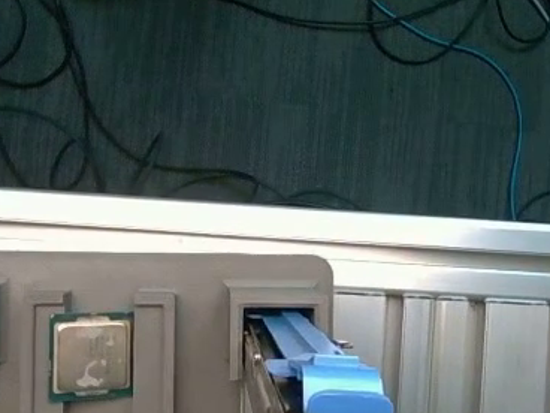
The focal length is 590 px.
**Question:** What does the square chip measure across?
[a] 3.3 cm
[b] 6.3 cm
**Answer:** [a]

**Question:** how far away is the square chip from the camera in this shot
[a] 50.4 cm
[b] 35.9 cm
[c] 25.5 cm
**Answer:** [c]

